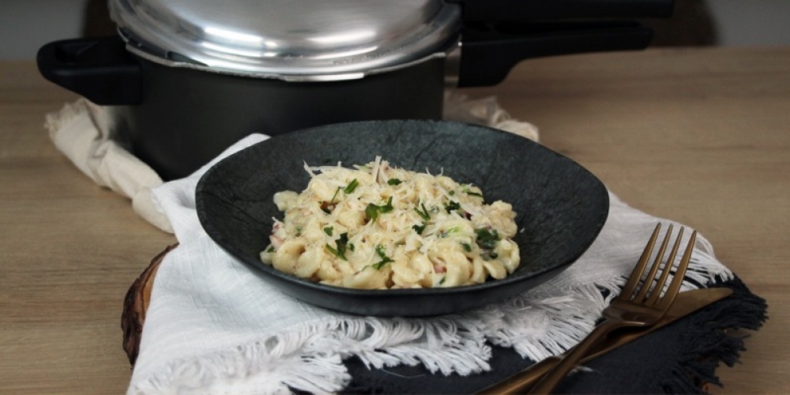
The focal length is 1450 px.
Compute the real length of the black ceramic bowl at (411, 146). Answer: 9.3 inches
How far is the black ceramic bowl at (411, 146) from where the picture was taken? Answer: 34.7 inches
